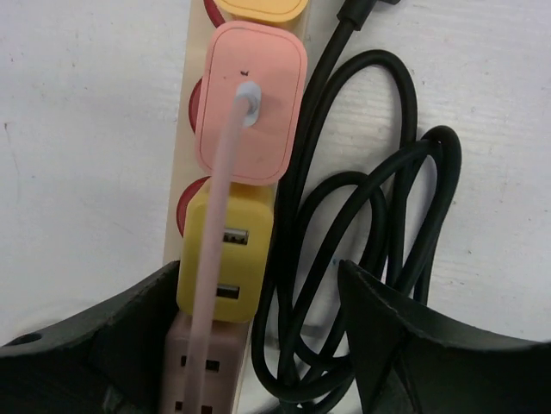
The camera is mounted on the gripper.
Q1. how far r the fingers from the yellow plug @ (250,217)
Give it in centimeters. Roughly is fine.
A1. 6 cm

